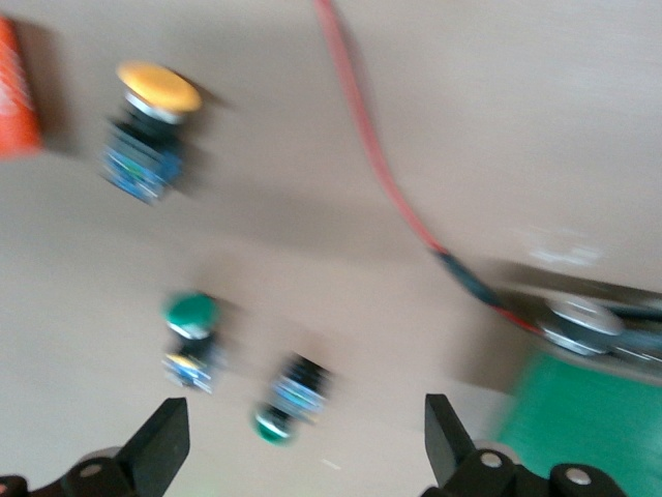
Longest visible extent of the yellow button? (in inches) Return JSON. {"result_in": 2.0}
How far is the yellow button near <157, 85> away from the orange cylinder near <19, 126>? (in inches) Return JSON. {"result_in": 4.3}
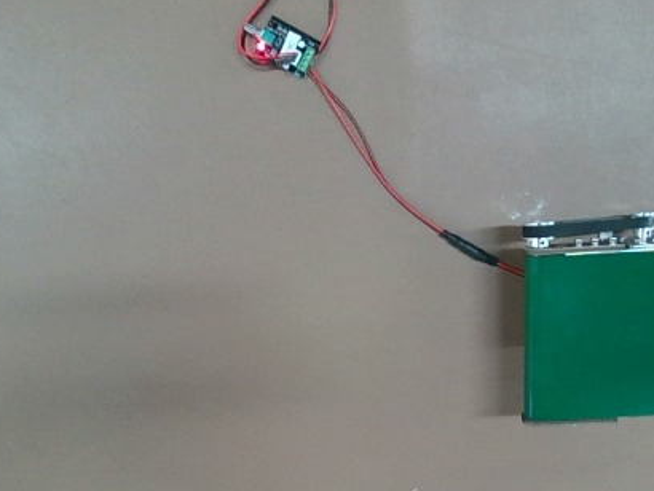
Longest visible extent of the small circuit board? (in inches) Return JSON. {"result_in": 2.0}
